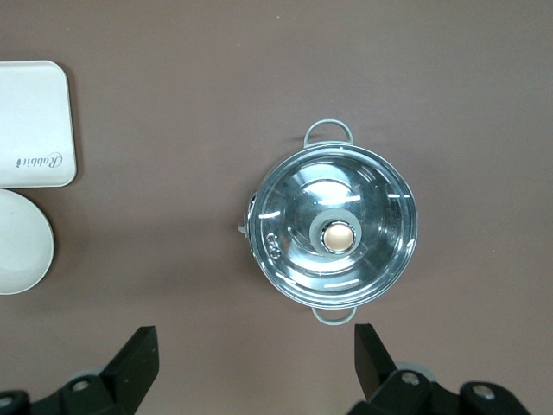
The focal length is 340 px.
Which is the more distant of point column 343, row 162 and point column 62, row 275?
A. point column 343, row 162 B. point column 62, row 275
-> B
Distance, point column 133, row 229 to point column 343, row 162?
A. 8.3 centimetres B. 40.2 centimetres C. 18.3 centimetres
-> B
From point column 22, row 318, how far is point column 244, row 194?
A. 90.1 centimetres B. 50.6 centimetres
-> B
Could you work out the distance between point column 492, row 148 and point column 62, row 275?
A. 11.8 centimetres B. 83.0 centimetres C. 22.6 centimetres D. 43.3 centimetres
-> B
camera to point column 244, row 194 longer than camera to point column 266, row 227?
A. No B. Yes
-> B
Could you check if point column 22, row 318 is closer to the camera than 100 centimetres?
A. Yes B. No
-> A
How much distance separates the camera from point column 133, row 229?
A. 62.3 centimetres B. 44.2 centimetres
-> A
